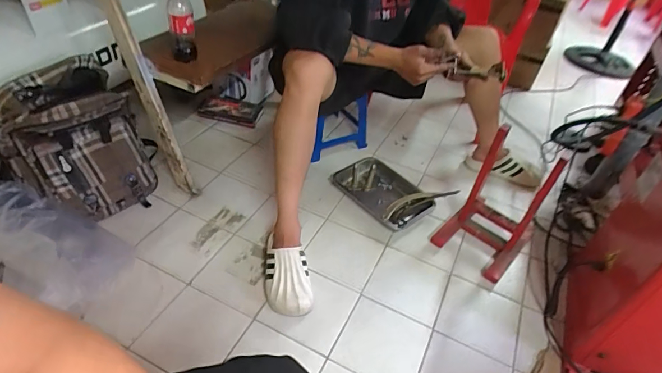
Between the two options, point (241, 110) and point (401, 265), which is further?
point (241, 110)

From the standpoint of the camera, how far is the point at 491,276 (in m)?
1.14

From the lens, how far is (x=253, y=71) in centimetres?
144.3

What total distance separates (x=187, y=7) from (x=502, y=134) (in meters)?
0.80

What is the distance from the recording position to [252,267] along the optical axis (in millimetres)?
1086

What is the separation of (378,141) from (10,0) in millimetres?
1088

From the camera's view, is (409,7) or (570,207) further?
(570,207)

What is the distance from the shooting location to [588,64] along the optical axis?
2.05 meters

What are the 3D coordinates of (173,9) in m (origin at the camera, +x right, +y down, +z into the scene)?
(-0.333, -0.372, 0.881)

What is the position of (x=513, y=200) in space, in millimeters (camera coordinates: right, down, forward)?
(592, 45, 1357)

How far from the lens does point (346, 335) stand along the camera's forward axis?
98.0 centimetres

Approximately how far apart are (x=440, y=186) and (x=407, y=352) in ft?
1.96

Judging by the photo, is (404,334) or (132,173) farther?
(132,173)

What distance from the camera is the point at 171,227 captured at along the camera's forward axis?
1.16m

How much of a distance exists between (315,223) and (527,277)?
0.61 metres

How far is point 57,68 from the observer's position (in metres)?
0.93

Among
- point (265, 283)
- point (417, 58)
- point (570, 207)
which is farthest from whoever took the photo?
point (570, 207)

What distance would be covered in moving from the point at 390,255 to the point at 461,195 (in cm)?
29.5

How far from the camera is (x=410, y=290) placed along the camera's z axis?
1097 mm

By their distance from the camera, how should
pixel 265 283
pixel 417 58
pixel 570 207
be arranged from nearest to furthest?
pixel 417 58 < pixel 265 283 < pixel 570 207

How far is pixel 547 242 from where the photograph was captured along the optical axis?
4.092ft

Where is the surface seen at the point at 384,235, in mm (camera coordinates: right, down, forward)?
(157, 144, 1221)

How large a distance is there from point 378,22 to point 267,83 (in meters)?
0.49
